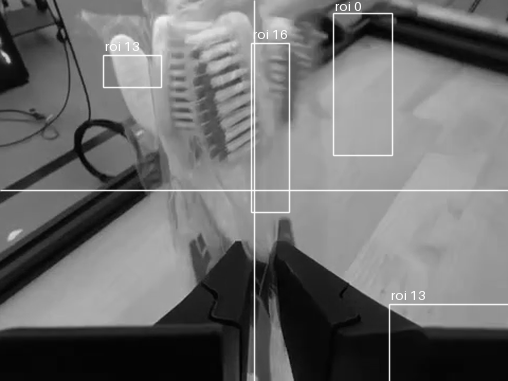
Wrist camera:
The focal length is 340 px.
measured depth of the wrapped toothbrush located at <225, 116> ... 9.5 centimeters.
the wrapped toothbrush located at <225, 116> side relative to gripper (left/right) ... Left.
